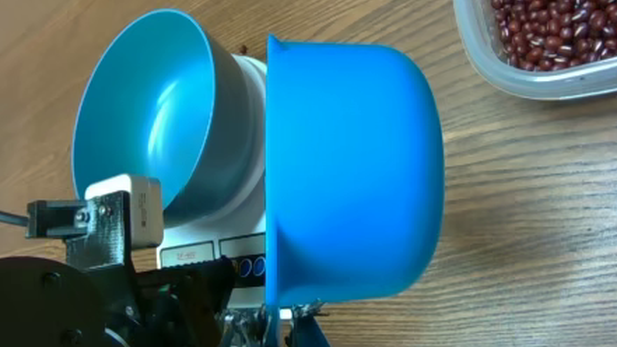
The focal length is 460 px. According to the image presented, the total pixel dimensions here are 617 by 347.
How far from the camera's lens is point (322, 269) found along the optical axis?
3.63 inches

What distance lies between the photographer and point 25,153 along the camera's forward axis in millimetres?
642

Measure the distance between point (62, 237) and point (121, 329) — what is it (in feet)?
0.201

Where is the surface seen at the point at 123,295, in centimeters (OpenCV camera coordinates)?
(-9.9, 6.5, 23.8)

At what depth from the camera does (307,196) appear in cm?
8.8

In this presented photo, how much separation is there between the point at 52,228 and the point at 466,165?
0.244m

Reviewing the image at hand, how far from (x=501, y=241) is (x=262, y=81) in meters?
0.201

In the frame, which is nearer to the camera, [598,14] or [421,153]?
[421,153]

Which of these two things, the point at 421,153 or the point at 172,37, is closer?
the point at 421,153

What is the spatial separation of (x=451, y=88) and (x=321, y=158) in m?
0.236

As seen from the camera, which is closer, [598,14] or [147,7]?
[598,14]

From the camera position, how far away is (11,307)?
0.486 ft

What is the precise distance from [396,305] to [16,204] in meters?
0.584

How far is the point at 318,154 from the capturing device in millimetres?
90

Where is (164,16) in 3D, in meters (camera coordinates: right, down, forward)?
(-0.106, -0.116, 0.327)

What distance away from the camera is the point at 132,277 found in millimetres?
238

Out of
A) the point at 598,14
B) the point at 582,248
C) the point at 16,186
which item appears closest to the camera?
the point at 598,14

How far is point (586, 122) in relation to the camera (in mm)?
254

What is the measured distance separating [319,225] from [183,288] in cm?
17.5

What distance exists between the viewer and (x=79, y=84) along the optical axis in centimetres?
59.1

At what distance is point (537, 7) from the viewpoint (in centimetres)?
23.6

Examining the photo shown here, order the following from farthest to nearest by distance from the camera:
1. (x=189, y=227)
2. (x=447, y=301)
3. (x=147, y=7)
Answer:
(x=147, y=7) → (x=189, y=227) → (x=447, y=301)

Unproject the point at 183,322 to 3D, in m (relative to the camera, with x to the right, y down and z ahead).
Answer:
(-0.065, 0.078, 0.235)
